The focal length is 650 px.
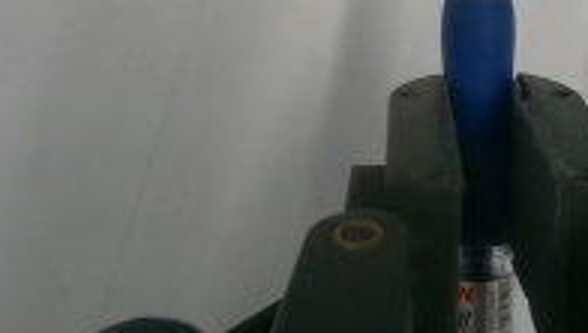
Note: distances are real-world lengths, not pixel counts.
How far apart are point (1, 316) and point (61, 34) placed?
58 millimetres

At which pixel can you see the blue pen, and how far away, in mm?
[478,58], 91 mm

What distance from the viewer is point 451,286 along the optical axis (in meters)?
0.076

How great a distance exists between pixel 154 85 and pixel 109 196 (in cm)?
2.5

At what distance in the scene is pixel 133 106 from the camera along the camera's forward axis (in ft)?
0.484

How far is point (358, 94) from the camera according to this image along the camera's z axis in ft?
0.484

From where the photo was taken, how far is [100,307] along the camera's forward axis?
5.65 inches

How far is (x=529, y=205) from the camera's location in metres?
0.084

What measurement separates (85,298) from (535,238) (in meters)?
0.097

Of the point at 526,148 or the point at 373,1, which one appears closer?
the point at 526,148

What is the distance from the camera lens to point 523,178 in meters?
0.086

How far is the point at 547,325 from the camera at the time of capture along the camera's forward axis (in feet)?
0.251

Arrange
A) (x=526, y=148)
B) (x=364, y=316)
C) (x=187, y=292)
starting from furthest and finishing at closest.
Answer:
(x=187, y=292) → (x=526, y=148) → (x=364, y=316)

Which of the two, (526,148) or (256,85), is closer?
(526,148)

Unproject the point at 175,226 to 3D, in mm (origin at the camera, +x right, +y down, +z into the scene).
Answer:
(-24, 12, 145)

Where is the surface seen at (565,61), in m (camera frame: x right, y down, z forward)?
(0.065, -0.025, 0.147)

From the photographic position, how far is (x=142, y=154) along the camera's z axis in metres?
0.147
